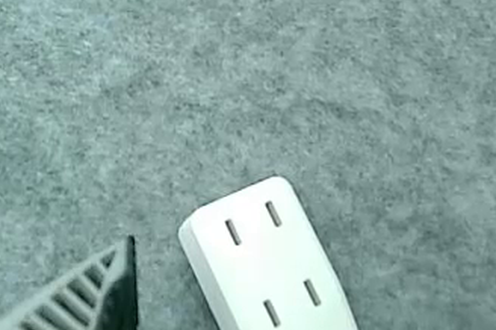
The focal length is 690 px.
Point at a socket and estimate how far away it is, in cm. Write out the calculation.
Location: (269, 285)
Edge pixels: (220, 326), (334, 269)
Span in the image = √((334 - 220)² + (326 - 269)²) = 127 px
Physical span ≈ 2.6 cm
Depth = focal length × physical span / span in the image = 690 × 2.6 / 127 = 14.1 cm
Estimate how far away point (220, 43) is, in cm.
17.0
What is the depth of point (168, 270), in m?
0.153
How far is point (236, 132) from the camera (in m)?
0.165
